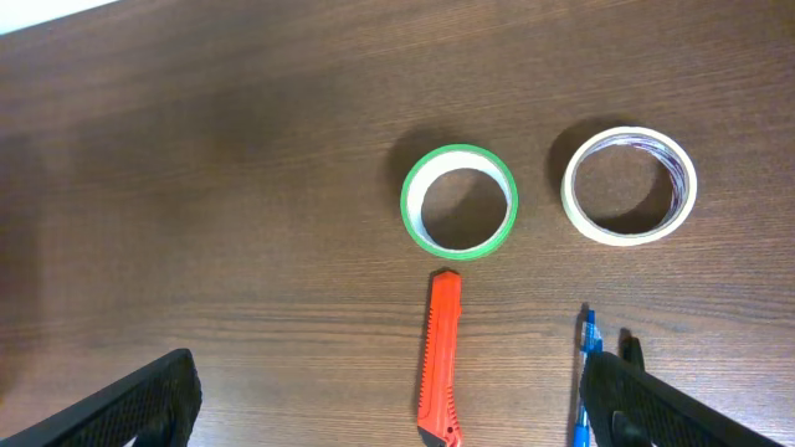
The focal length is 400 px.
Operator: Looking at the gripper, is the green tape roll at x=454, y=157 off to its left or its right?
Options: left | right
Robot: right
Operator: Is the white tape roll at x=644, y=138 less than 60 cm from the gripper's fingertips?
Options: Yes | No
Robot: Yes
Operator: Tool tip moves 30 cm along its heading. Still short of the orange-red cutter afterwards?
Options: Yes | No
Robot: No
Operator: How much do the fingers need to go left or right to get in line with the blue pen?
Options: left: 15.4 cm | right: 15.4 cm
Robot: right: 15.4 cm
Operator: side-to-side offset of the orange-red cutter from fingertips
Options: right: 3.5 cm | left: 3.5 cm
Robot: right: 3.5 cm
Operator: Estimate depth: the green tape roll at x=454, y=157.
Options: 32.6 cm | 62.3 cm
Robot: 32.6 cm
Operator: 7.6 cm forward along the gripper axis — would that still leave it short of the blue pen?
Options: Yes | No
Robot: Yes
